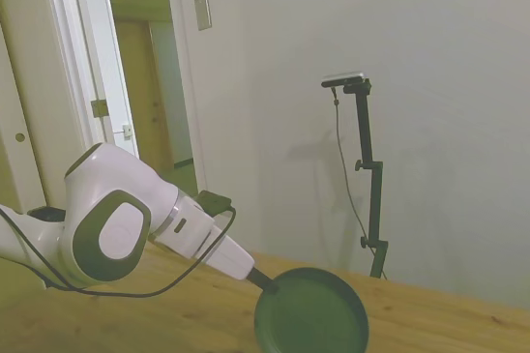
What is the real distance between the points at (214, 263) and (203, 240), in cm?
3.3
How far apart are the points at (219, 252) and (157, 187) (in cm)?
12.1
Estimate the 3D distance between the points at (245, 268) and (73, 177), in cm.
25.1
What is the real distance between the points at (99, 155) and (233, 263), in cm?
22.2
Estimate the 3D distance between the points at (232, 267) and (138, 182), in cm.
16.7
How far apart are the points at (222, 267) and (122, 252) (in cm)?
13.3
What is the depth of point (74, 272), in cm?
45.3
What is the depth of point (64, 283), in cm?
50.7
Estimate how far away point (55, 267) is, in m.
0.48
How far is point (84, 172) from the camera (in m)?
0.47
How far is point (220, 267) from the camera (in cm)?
50.1
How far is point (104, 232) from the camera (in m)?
0.44
